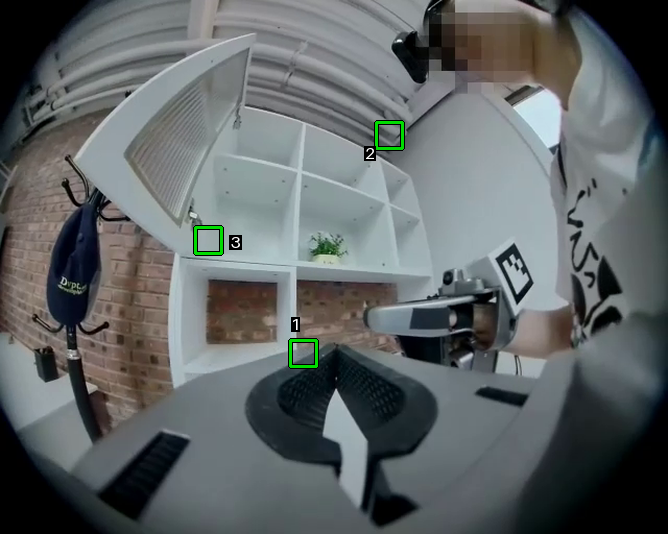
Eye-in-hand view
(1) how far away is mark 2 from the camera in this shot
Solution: Somewhere near 115.2 centimeters.
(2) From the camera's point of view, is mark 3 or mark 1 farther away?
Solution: Mark 3 lies farther out.
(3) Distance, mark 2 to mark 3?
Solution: It's about 161.6 centimeters.
